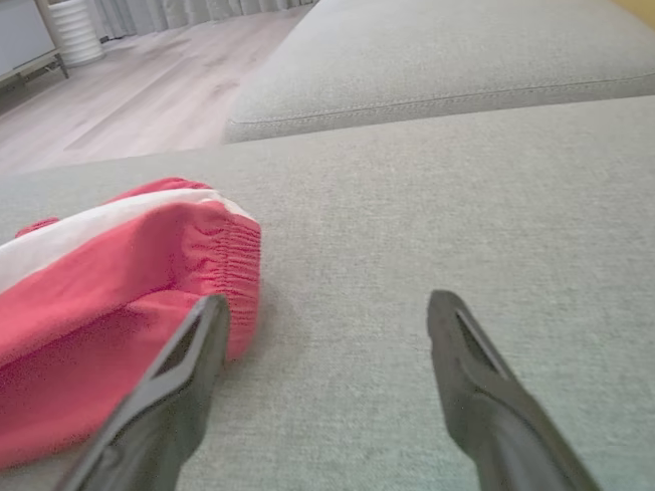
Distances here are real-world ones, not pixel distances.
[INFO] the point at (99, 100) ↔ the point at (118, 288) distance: 94.0 inches
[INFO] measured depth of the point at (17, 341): 6.4 inches
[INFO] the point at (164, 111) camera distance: 75.9 inches
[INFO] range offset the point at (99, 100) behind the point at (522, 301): 81.0 inches
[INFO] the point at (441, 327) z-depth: 3.8 inches
